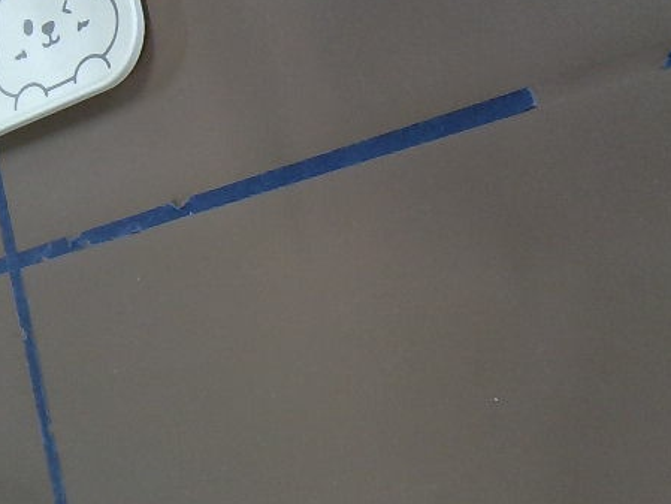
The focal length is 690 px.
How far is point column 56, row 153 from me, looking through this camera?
about 41.0 cm
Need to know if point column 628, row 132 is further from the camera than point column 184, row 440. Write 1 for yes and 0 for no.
0
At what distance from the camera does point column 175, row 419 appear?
about 38.5 cm
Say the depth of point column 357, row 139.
about 32.7 cm
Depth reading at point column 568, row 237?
about 28.9 cm
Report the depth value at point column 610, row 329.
about 28.4 cm
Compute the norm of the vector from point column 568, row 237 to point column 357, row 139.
about 10.7 cm
